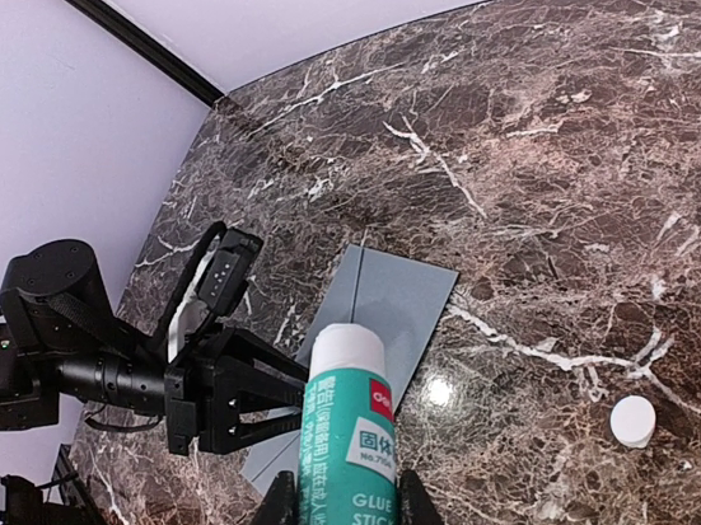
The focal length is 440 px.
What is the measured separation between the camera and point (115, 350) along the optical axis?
0.252m

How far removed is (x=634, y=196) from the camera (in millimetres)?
236

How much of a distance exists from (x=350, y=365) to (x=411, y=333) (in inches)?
7.72

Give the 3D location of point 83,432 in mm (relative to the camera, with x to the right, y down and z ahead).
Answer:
(-422, 269, 564)

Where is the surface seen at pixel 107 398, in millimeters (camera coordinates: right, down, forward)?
(-171, 96, 265)

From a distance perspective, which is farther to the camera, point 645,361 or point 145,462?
point 145,462

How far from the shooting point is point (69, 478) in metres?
0.516

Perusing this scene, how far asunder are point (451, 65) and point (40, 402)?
0.458m

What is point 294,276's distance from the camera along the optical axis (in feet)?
1.318

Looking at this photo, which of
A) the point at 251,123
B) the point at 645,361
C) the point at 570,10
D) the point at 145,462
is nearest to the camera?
the point at 645,361

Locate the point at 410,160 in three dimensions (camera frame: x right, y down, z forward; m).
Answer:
(0.052, -0.089, 0.373)

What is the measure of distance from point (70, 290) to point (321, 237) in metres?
0.231

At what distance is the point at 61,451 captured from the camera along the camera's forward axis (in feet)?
1.944

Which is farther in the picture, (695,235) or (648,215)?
(648,215)

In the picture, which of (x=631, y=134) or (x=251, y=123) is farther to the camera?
(x=251, y=123)

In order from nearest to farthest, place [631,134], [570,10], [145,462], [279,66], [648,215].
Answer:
[648,215] < [631,134] < [570,10] < [145,462] < [279,66]

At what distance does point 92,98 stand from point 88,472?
0.615 metres

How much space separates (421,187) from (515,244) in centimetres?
10.4

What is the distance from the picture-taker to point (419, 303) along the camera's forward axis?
0.305 m

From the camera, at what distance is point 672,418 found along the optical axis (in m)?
0.173

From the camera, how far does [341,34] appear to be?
1.875 feet

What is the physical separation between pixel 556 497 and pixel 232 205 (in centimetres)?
47.5

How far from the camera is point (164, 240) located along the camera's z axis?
0.627 metres
